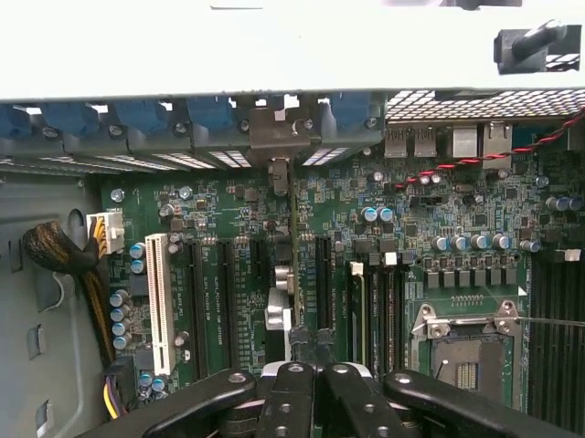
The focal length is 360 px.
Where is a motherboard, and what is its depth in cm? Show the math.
Pixel: (350, 264)
Opposite edges: (110, 271), (532, 278)
Span in pixels = sqrt((532 - 110)^2 + (278 - 271)^2) = 422 px
Physical span: about 27.6 cm
Depth = focal length * physical span / span in pixels = 360 * 27.6 / 422 = 23.5 cm
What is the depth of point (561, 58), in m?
0.078
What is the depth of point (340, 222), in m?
0.229
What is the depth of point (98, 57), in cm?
7.2
